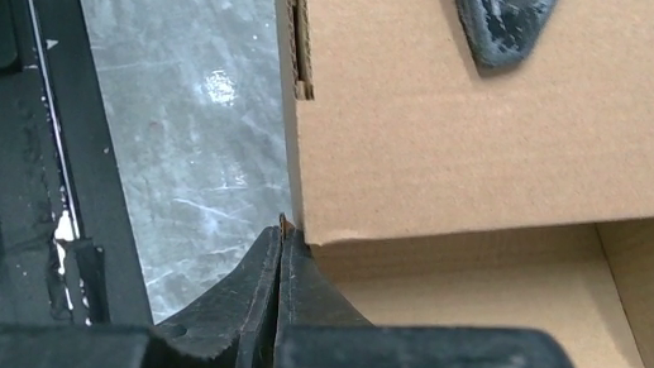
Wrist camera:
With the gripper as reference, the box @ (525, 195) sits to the right.
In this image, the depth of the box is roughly 12 centimetres.
